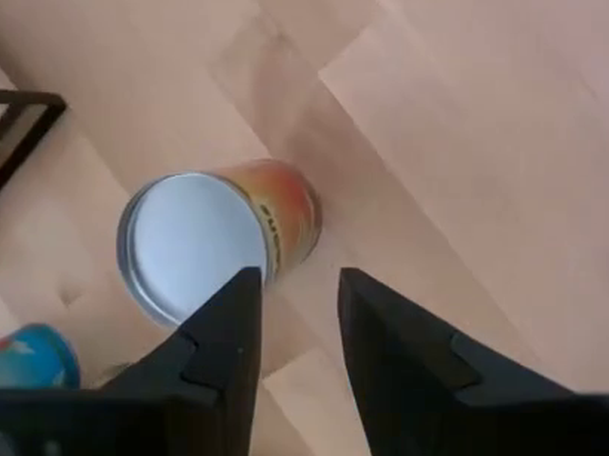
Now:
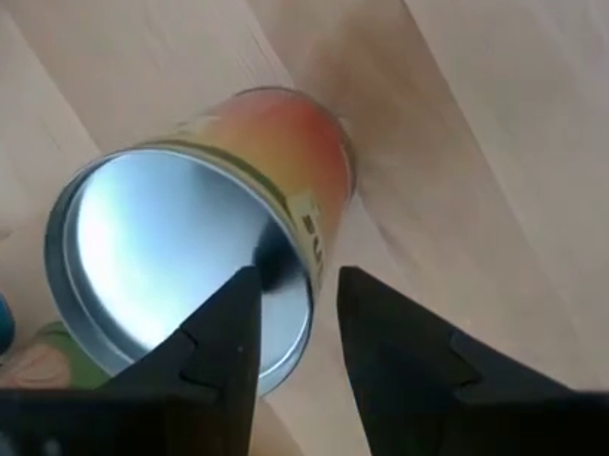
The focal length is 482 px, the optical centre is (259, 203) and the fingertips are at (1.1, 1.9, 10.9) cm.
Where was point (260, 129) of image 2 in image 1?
[252, 175]
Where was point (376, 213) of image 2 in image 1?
[345, 243]
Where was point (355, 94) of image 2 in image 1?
[314, 160]
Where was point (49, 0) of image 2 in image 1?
[113, 126]
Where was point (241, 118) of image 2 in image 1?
[239, 169]
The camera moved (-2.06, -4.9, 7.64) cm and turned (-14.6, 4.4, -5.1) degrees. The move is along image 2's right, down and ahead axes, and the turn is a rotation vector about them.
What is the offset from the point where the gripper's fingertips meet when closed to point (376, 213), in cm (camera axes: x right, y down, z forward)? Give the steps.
In image 1: (345, 243)
Lens distortion: small
Corrected for the turn = (345, 243) rotated by (14.6, -4.4, 5.1) degrees = (309, 125)
Shift in y = 125 − 213 = -88 px
Pixels from centre = 125 − 203 = -78 px
Depth = (focal length × move down − pixels from centre × move ahead) / shift = (482 × (-4.9) − (-78) × 7.64) / (-88) = (-2361.8 − (-595.92)) / (-88) = -1765.88 / (-88) = 20.1 cm
Right of the camera = (x − centre x) × depth / focal length = (376 − 259) × 20.1 / 482 = 4.9 cm
Down from the camera = (y − centre y) × depth / focal length = (213 − 203) × 20.1 / 482 = 0.4 cm
Offset = (right, down, depth) − fingertips = (4.9, 0.4, 20.1) − (1.1, 1.9, 10.9) = (3.8, -1.5, 9.2) cm
Would the fingertips close on that exact spot? no
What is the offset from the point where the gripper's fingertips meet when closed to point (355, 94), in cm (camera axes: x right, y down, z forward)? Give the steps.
In image 1: (314, 160)
Lens distortion: small
Corrected for the turn = (314, 160) rotated by (14.6, -4.4, 5.1) degrees = (288, 35)
Shift in x = 288 − 355 = -67 px
Pixels from centre = 288 − 259 = 29 px
Depth = (focal length × move right − pixels from centre × move ahead) / shift = (482 × (-2.06) − 29 × 7.64) / (-67) = (-992.92 − 221.56) / (-67) = -1214.48 / (-67) = 18.1 cm
Right of the camera = (x − centre x) × depth / focal length = (355 − 259) × 18.1 / 482 = 3.6 cm
Down from the camera = (y − centre y) × depth / focal length = (94 − 203) × 18.1 / 482 = -4.1 cm
Offset = (right, down, depth) − fingertips = (3.6, -4.1, 18.1) − (1.1, 1.9, 10.9) = (2.5, -6.0, 7.2) cm
Would the fingertips close on that exact spot? no
